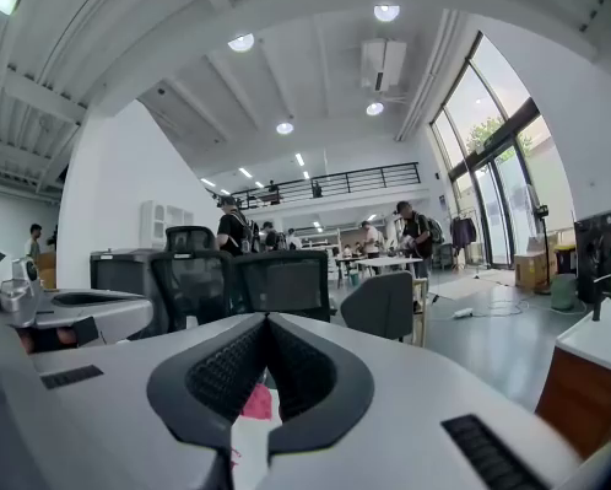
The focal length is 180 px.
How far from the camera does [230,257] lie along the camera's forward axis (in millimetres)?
932

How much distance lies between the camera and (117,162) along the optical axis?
1.535m

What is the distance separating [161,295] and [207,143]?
20.508 feet

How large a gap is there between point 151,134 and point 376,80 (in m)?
4.824

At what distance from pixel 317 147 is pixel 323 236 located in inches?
113.09

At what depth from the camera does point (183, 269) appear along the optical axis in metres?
0.896

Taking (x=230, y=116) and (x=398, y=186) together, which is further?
(x=398, y=186)

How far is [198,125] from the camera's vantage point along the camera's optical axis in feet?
14.166

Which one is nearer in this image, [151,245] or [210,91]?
[151,245]

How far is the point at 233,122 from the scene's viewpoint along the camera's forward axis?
467.9 centimetres

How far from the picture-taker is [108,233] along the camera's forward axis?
1.520 metres

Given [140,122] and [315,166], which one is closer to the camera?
[140,122]

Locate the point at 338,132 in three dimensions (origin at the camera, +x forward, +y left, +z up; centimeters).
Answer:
(534.0, -114.8, 356.2)

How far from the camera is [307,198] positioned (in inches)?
234.40

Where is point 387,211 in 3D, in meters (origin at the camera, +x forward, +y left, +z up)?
(5.867, -2.663, 1.017)

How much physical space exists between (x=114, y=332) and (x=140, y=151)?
3209 mm

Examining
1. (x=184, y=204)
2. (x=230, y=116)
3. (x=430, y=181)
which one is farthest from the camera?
(x=430, y=181)

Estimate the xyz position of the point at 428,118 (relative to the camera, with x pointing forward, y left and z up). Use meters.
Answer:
(4.328, -3.770, 3.494)

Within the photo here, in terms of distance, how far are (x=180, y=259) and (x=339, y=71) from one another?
5423 mm

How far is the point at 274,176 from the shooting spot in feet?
19.578

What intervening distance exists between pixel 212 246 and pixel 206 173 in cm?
594.7

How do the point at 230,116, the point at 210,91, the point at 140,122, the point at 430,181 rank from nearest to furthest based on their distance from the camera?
the point at 140,122 → the point at 210,91 → the point at 230,116 → the point at 430,181

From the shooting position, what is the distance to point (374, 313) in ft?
3.163
